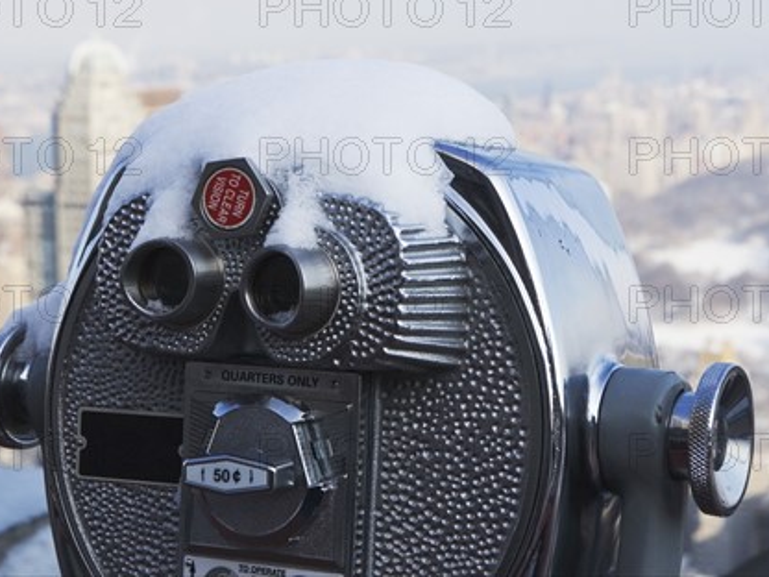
camera range to the silver knob @ (x=714, y=439): 108 cm
distance from camera to the binocular lens @ (x=172, y=280): 112 cm
distance between the silver knob @ (x=714, y=439) and the binocular lens @ (x=172, y=280): 27 cm
